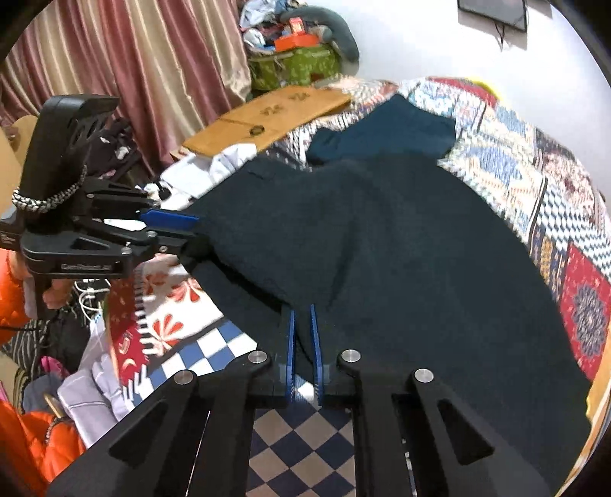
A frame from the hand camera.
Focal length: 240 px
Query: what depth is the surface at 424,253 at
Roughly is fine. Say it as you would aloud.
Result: fourteen centimetres
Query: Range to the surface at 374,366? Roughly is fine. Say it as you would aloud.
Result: seven centimetres
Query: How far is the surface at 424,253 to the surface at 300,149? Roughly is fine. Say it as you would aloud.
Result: thirty-six centimetres
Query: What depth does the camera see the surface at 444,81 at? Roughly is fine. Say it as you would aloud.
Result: forty-seven centimetres
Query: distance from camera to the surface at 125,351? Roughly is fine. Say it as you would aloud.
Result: thirteen centimetres
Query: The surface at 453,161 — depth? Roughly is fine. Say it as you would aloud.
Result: twenty-five centimetres
